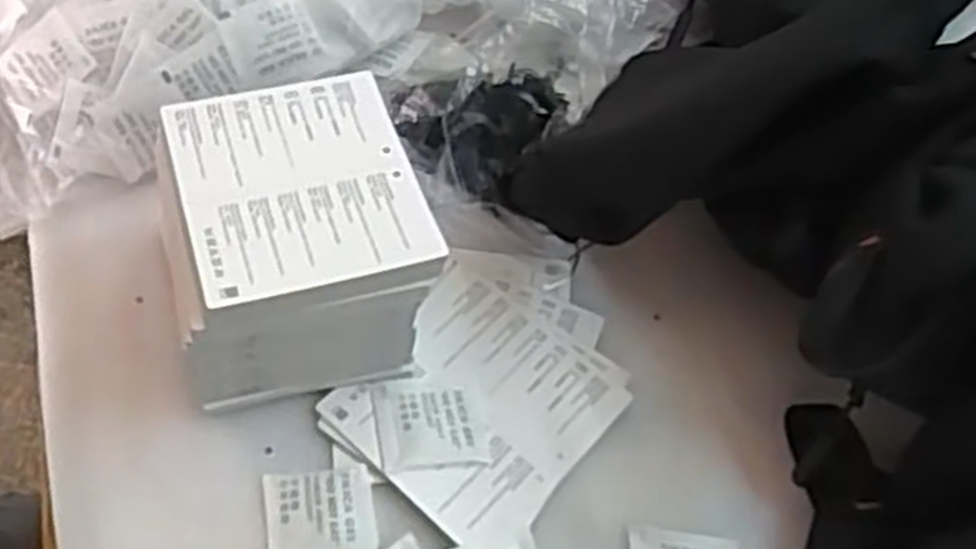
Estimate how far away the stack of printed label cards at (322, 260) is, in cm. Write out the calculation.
Endpoints: (277, 85), (331, 390)
Physical span ≈ 12.8 cm
Span in the image = √((331 - 277)² + (390 - 85)²) = 310 px
Focal length ≈ 1020 px
Distance = focal length · physical span / span in the image = 1020 · 12.8 / 310 = 42.1 cm
